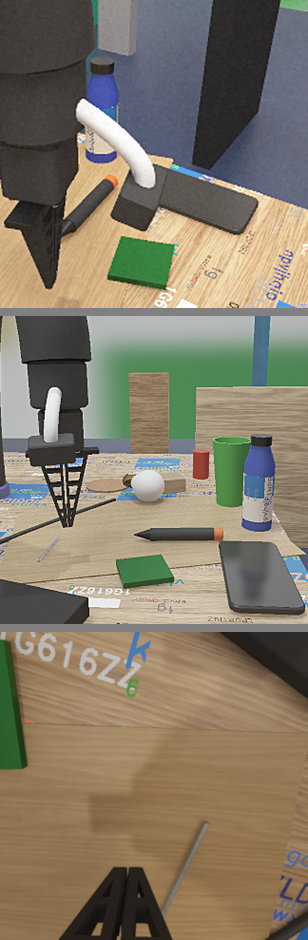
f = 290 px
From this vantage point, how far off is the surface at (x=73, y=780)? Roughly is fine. 15 cm.
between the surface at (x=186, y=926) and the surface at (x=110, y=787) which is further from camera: The surface at (x=186, y=926).
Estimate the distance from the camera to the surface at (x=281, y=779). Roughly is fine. 15 cm.
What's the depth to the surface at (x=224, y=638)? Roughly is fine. 13 cm.
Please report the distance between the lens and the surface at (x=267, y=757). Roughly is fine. 14 cm.
